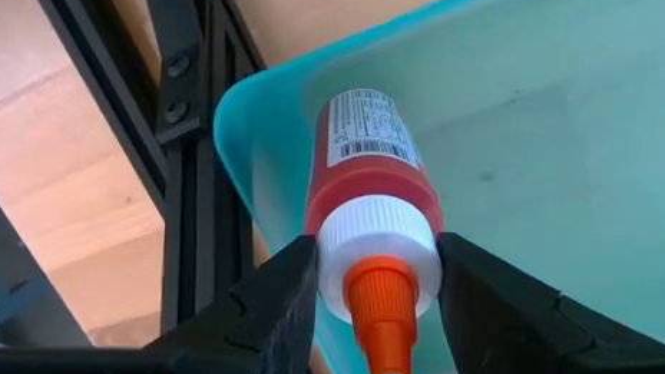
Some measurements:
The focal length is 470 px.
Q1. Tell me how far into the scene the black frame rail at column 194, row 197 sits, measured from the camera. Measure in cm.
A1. 14.5

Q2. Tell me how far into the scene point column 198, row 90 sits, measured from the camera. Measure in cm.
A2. 15.2

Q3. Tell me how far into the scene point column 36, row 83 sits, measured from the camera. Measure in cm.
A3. 22.4

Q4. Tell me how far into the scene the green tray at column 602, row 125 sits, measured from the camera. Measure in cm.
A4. 18.1

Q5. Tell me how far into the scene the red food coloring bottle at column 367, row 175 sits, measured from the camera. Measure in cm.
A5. 11.0

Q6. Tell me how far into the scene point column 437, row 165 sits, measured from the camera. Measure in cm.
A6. 19.9

